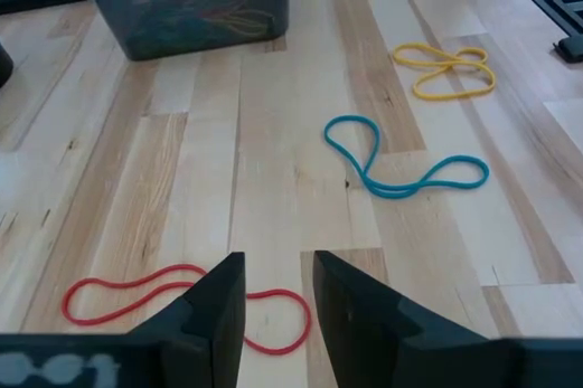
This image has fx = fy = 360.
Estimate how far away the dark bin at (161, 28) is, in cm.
36.6
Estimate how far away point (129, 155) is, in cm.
29.2
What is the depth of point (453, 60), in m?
0.299
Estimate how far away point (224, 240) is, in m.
0.226
